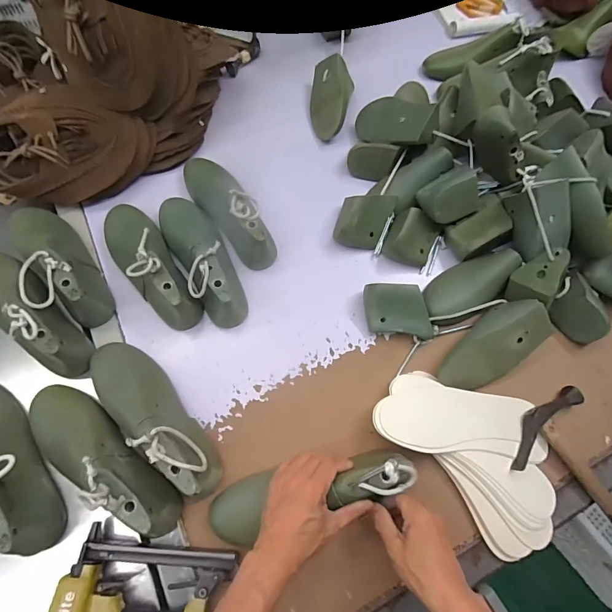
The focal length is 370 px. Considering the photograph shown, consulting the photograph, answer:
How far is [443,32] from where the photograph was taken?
0.904m

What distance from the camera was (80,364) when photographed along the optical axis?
511 millimetres

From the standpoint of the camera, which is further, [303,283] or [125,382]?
[303,283]

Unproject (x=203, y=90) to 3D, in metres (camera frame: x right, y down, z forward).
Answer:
(-0.190, -0.400, 0.681)

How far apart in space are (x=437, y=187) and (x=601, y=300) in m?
0.336

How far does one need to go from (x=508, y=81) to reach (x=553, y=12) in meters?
0.363

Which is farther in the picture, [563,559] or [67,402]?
[563,559]

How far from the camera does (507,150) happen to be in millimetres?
595

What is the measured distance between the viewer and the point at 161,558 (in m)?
0.442

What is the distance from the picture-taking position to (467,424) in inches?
20.33

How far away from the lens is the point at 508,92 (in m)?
0.696

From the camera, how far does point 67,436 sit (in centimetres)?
46.1

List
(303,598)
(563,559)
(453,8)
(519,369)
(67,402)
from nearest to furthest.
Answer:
(303,598) < (67,402) < (519,369) < (453,8) < (563,559)

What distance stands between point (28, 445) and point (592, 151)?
0.939 metres

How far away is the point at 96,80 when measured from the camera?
1.876 feet

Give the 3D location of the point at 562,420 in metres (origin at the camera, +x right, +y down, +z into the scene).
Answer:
(0.383, 0.171, 0.548)

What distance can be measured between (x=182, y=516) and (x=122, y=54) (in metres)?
0.673

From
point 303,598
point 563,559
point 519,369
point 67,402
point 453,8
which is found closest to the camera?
point 303,598

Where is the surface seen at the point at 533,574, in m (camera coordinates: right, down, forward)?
(0.690, 0.814, 1.113)

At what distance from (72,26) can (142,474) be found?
2.035ft

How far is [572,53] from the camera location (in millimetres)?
905

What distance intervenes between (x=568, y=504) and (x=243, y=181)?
2.364 feet
